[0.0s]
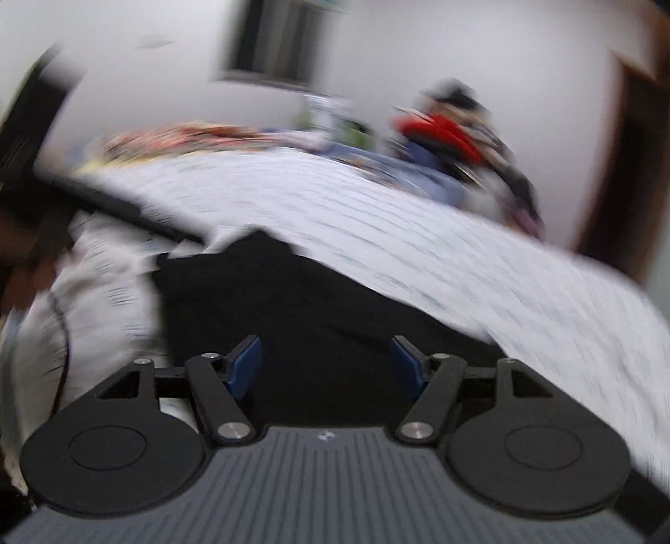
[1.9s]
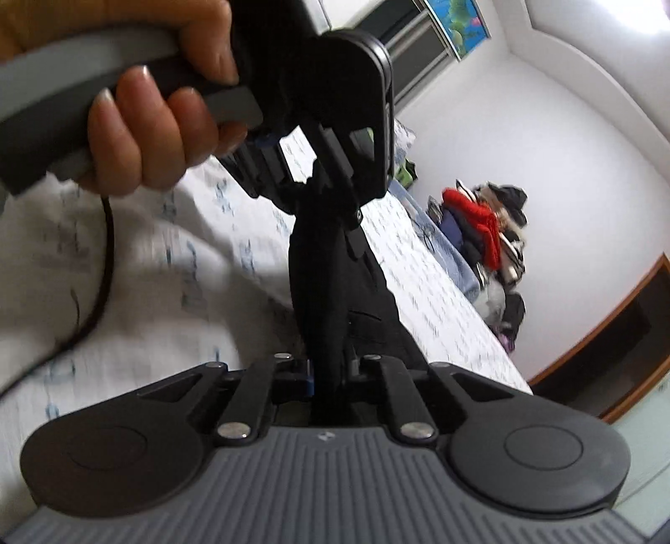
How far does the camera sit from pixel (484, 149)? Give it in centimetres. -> Roughly 269.9 cm
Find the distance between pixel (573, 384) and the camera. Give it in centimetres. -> Roughly 283.2 cm
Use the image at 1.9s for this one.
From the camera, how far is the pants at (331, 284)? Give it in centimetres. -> Roughly 16.3 cm
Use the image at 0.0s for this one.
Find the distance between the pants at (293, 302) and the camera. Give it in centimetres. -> Roughly 24.2 cm
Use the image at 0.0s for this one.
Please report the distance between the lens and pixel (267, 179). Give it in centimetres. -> Roughly 64.3 cm
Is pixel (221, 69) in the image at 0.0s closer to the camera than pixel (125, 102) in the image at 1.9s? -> No
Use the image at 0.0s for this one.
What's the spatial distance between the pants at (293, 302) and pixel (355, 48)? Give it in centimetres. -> Roughly 358.9 cm
